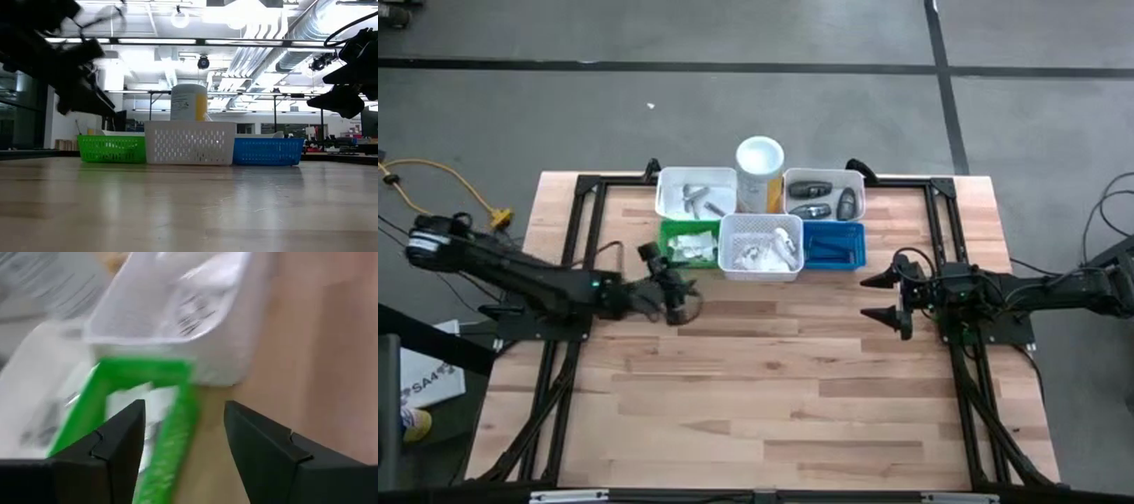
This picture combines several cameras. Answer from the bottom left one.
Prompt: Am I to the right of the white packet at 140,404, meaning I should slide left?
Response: yes

